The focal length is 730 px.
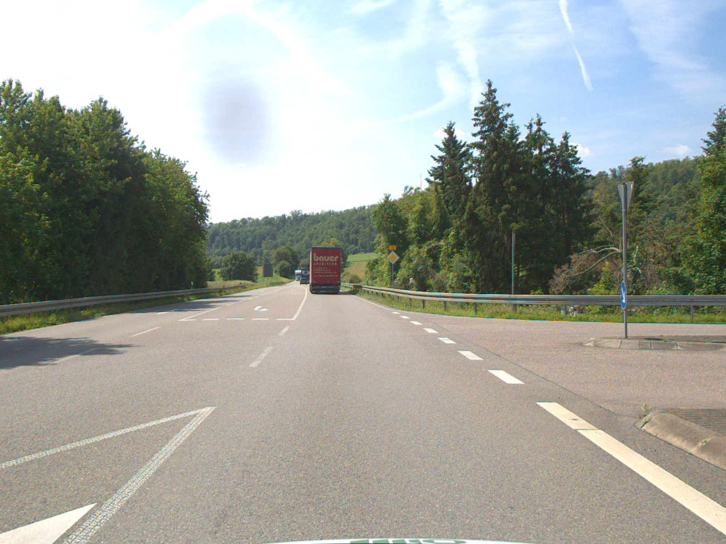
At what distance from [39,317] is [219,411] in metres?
19.6

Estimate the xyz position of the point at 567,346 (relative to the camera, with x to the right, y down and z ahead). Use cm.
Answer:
(427, 149, 1525)

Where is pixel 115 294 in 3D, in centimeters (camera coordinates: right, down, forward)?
(-1346, 120, 4009)

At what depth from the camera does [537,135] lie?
161ft

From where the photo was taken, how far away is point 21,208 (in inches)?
1116

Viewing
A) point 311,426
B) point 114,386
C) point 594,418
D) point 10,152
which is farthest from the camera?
point 10,152

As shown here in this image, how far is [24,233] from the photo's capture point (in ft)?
99.6

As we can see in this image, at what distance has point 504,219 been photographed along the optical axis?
4079cm

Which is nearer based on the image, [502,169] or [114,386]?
[114,386]

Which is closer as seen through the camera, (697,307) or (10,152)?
(697,307)

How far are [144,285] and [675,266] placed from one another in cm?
3129

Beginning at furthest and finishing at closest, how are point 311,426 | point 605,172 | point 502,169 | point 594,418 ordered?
point 605,172, point 502,169, point 594,418, point 311,426

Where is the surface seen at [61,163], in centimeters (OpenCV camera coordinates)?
(-1438, -492, 3507)

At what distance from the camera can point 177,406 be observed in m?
8.21

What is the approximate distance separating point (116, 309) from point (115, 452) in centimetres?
2752

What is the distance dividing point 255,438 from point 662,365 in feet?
27.1

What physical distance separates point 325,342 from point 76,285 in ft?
75.0

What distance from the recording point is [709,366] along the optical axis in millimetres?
12045

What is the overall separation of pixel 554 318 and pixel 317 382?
637 inches

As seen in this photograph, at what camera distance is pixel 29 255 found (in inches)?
1242

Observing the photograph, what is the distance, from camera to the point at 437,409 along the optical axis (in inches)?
318

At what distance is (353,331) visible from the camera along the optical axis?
18969 millimetres

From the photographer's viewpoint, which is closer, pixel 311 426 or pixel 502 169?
pixel 311 426
